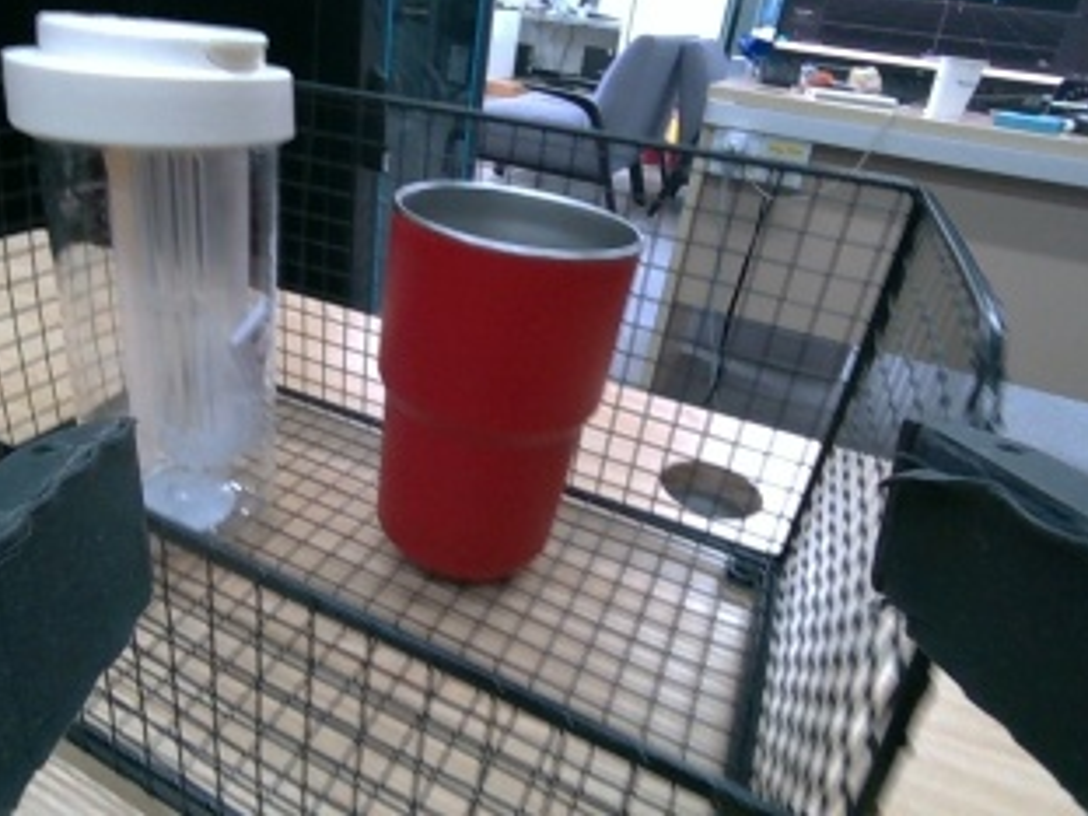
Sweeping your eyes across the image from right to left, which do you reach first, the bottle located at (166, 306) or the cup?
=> The cup.
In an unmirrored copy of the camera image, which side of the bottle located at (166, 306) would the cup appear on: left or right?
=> Right.
